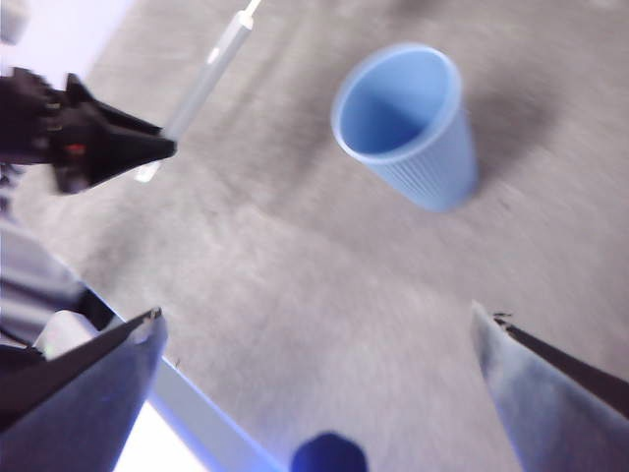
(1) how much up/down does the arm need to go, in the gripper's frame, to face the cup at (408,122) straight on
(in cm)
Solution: 2.9 up
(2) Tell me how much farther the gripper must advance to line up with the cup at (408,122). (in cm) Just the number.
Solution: 23.6
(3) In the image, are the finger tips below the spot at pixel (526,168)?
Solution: yes
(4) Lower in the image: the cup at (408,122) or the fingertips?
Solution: the fingertips
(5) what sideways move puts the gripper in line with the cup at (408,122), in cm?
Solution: 6.7 to the right
